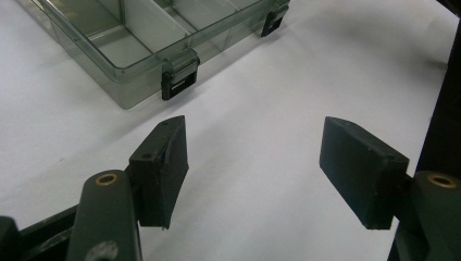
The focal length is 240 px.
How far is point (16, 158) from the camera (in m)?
0.12
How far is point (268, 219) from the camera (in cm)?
14.6
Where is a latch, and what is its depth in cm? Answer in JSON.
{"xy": [182, 63], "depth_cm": 14.0}
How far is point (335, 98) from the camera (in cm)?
21.8
